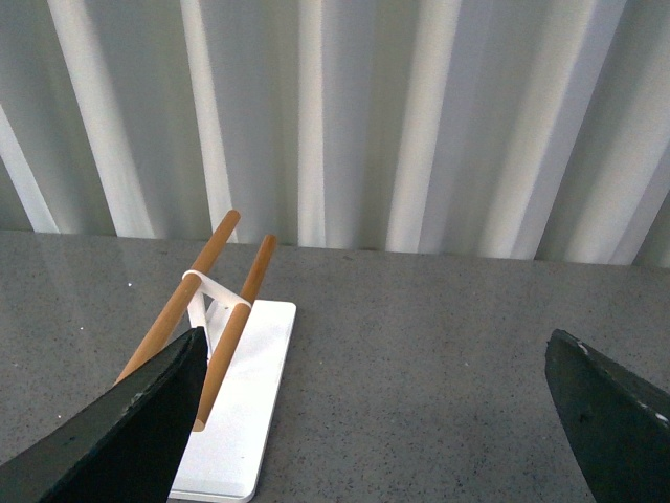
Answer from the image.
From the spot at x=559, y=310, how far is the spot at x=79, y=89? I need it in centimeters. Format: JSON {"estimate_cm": 72.5}
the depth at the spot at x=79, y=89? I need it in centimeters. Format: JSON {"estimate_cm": 56.3}
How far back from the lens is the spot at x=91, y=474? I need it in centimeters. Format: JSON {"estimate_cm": 6.0}
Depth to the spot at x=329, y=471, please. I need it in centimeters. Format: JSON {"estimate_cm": 36.3}
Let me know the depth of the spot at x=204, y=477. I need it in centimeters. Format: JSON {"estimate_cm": 35.3}
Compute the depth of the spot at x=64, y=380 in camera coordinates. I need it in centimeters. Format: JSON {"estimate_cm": 43.8}
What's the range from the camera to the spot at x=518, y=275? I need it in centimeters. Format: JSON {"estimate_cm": 65.3}
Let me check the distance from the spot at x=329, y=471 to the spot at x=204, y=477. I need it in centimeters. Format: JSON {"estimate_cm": 10.6}
